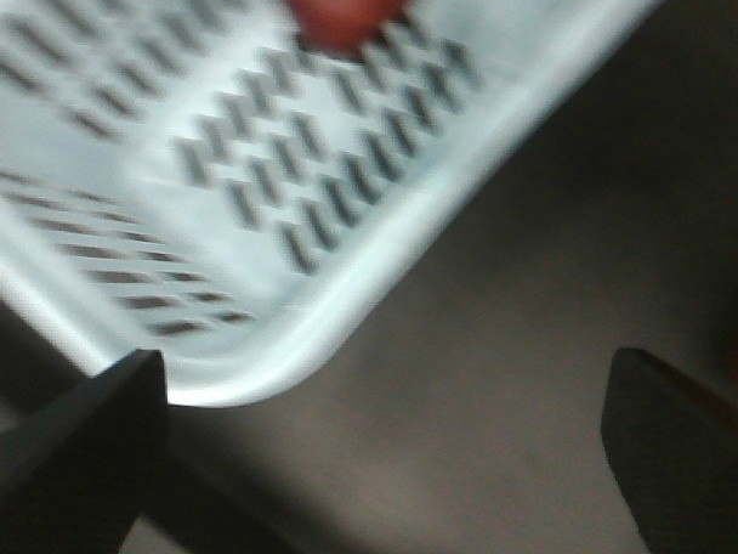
**Seen from my wrist camera, is the dark red apple at (341, 7) above or below my line, and how far (millimeters)? Roughly is fine. Leave out the unit. Positive means down.**
-71

**How far ahead along the tool axis is the dark red apple at (341, 7) from the TCP (millimeters)? Roughly is fine. Leave out the unit.**
228

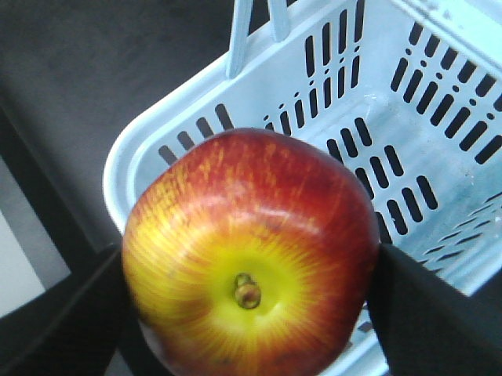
**Seen from my wrist camera, is the handle at (241, 34) above or below my line, and how far (millimeters)? Roughly is fine. Leave out the unit. Count down as positive.**
-66

**How far ahead along the tool axis is the handle at (241, 34) from the TCP (millimeters)? Roughly is fine. Leave out the unit.**
128

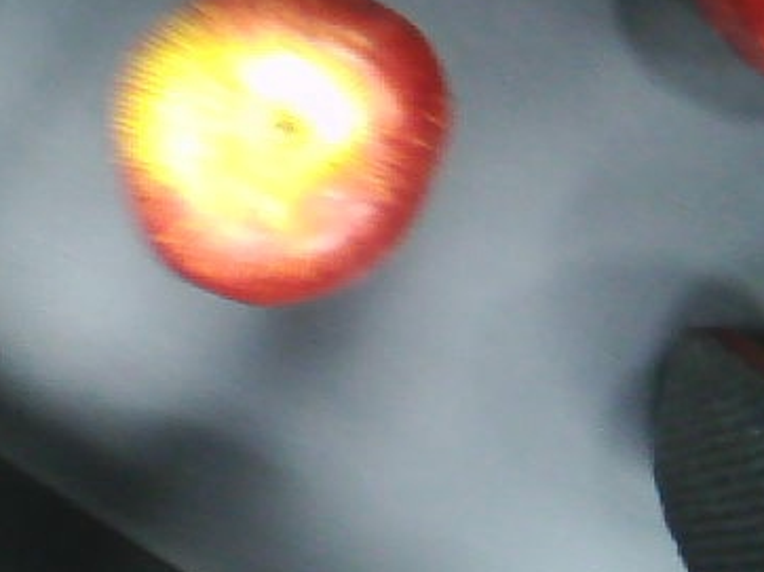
**How far ahead along the tool axis is the dark red apple at (285, 108) from the TCP (millimeters)? Roughly is fine. Leave out the unit.**
101

